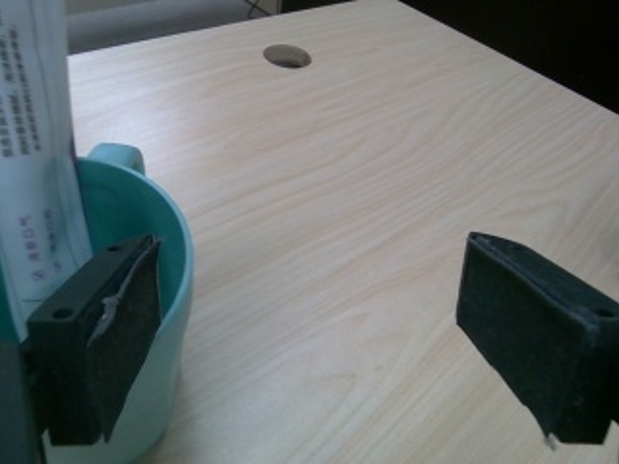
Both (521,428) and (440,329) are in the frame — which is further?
(440,329)

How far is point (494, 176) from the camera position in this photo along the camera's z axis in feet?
1.154

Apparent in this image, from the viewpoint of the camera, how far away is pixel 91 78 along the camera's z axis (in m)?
0.341

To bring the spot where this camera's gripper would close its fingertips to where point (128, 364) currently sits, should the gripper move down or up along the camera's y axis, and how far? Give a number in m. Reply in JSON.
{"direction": "down", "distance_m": 0.018}

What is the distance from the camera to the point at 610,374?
69 mm

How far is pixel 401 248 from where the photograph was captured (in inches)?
11.00

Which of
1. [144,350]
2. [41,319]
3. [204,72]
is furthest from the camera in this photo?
[204,72]

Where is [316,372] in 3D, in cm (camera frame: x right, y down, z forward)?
(0.3, 7.0, 21.2)

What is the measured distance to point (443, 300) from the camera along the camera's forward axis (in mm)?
258

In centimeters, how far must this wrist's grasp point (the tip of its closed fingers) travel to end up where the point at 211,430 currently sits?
11.5

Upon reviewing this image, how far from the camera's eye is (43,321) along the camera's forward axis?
0.195 feet

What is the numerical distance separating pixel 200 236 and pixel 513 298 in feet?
0.653

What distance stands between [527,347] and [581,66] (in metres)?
0.778

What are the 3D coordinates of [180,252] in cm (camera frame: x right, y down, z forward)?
(-4.1, 0.6, 13.0)

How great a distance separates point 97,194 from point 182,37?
32.7 cm

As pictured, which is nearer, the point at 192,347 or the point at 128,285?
the point at 128,285

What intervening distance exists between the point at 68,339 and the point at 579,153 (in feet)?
1.470

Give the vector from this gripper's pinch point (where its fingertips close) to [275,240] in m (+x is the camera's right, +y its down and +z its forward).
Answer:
(-0.020, -0.002, 0.149)

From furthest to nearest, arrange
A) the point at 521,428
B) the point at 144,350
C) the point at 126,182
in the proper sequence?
the point at 521,428 > the point at 126,182 > the point at 144,350

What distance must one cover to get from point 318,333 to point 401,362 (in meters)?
0.046

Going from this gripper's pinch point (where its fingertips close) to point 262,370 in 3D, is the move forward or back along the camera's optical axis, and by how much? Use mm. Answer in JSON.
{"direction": "forward", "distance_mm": 93}

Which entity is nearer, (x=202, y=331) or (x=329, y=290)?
(x=202, y=331)

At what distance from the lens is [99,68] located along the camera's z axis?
1.153ft

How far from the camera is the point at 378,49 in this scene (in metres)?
0.478

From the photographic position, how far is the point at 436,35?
20.86 inches

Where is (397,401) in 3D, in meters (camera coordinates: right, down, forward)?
(0.043, 0.083, 0.211)

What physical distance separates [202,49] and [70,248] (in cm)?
33.9
